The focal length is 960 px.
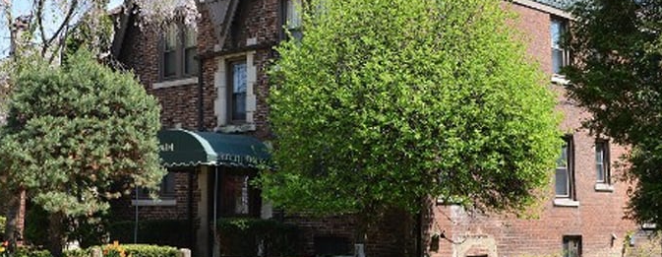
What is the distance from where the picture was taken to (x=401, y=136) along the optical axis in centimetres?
1687

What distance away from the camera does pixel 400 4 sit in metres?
17.9

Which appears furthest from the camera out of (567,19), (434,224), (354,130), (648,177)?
(567,19)

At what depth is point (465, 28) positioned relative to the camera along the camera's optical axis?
18062 mm

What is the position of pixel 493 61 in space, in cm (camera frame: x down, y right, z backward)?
(-123, 297, -1769)

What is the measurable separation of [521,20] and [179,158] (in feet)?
28.7

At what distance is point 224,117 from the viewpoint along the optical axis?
24.0m

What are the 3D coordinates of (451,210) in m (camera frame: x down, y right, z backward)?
(1.77, 2.61, -21.00)

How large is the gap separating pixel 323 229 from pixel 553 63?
7462mm

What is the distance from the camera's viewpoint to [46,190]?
1806 cm

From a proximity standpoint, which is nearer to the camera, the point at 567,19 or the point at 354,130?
the point at 354,130

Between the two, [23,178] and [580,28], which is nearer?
[580,28]

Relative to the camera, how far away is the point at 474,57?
17.6 m

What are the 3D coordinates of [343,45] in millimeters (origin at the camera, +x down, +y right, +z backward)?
(-1548, 239, -18018)

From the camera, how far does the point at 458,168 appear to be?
56.2 feet

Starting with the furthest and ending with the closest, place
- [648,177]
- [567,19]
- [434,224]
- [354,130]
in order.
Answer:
[567,19] > [434,224] > [354,130] > [648,177]

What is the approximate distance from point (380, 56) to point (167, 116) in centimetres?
971

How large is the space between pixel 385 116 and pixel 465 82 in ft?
5.30

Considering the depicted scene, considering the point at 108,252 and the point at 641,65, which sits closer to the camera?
the point at 641,65

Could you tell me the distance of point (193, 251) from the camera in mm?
23689

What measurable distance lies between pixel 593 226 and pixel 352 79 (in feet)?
33.4

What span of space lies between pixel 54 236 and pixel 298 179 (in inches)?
205

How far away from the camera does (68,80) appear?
60.0 ft
